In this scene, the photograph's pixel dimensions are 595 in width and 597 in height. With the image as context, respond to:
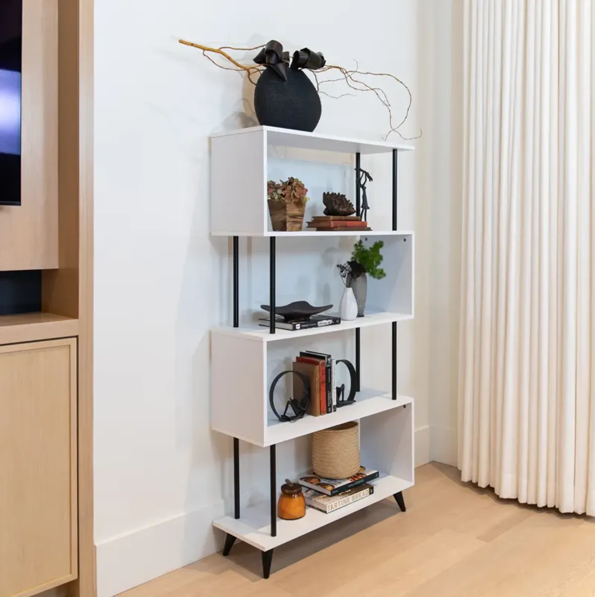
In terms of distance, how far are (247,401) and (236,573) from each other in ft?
1.84

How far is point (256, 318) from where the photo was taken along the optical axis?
96.6 inches

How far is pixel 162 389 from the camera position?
7.19ft

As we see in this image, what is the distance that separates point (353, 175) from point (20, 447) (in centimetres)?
171

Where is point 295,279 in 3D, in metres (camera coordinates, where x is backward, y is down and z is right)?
(-2.61, -0.07, -0.01)

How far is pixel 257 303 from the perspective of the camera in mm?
2461

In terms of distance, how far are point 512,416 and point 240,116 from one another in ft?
5.18

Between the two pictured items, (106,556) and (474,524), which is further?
(474,524)

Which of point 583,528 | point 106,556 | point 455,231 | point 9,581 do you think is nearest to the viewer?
point 9,581

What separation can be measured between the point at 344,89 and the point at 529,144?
764 millimetres

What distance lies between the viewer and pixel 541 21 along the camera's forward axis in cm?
260

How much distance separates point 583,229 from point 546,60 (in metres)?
0.65

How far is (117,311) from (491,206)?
5.25ft

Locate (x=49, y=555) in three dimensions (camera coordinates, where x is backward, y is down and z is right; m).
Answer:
(-1.76, 0.66, -0.64)

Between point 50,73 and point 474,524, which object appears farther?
point 474,524

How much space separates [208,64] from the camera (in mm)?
2266

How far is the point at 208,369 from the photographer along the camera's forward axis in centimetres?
232

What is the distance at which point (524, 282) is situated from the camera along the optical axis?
2.72 metres

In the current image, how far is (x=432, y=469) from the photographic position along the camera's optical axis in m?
3.17

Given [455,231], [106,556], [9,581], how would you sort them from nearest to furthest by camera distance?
[9,581] < [106,556] < [455,231]

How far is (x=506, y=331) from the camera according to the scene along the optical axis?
2.76 m

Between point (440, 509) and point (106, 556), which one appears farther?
point (440, 509)

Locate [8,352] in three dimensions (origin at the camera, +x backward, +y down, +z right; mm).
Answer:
(-1647, 130, -694)
